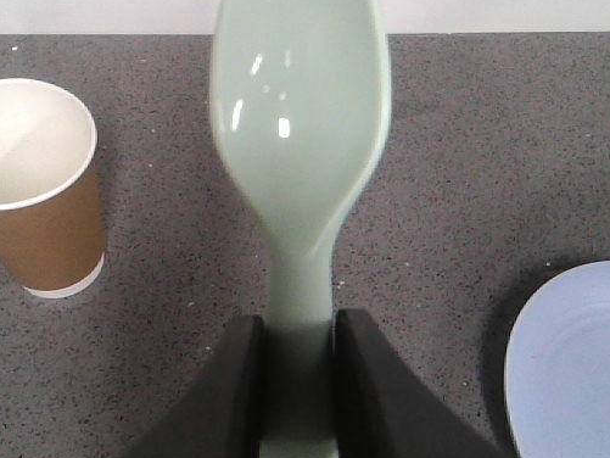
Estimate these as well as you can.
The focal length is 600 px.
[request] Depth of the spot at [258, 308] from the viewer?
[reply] 16.7 in
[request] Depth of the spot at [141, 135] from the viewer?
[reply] 19.5 in
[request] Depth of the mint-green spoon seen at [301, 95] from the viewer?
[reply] 5.0 in
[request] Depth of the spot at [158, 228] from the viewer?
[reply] 17.7 in
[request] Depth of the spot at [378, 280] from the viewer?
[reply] 17.7 in
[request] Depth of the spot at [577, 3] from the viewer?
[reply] 23.1 in
